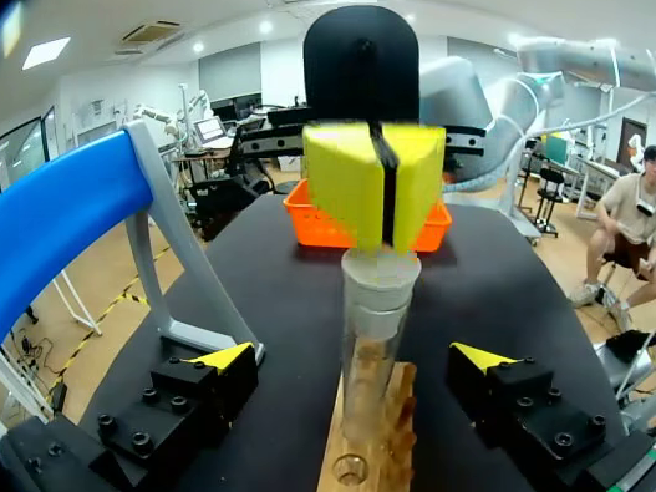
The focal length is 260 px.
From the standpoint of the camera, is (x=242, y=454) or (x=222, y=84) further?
(x=222, y=84)

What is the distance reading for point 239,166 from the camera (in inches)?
61.32

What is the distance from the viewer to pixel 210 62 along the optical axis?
4536 mm

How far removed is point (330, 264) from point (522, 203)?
3.29 meters

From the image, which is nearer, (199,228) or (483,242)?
(483,242)

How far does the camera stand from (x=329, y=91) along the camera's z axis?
0.427 feet

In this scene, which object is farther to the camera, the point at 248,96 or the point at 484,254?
the point at 248,96

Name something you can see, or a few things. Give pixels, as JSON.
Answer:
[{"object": "clear glass test tube", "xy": [377, 326]}]

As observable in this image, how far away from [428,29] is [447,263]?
16.871 ft

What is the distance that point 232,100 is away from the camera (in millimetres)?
4984

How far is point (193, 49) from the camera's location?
3.57m

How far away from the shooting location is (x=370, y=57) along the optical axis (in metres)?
0.12

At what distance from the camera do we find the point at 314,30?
11.3cm

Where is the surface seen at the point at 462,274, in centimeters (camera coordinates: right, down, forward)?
(22.4, 4.8, 40.1)

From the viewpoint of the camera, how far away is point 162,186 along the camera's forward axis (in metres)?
0.18

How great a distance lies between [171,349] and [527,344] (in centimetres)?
47.7

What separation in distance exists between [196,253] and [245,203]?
4.621ft

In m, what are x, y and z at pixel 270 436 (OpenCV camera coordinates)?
(-0.060, 0.183, 0.203)
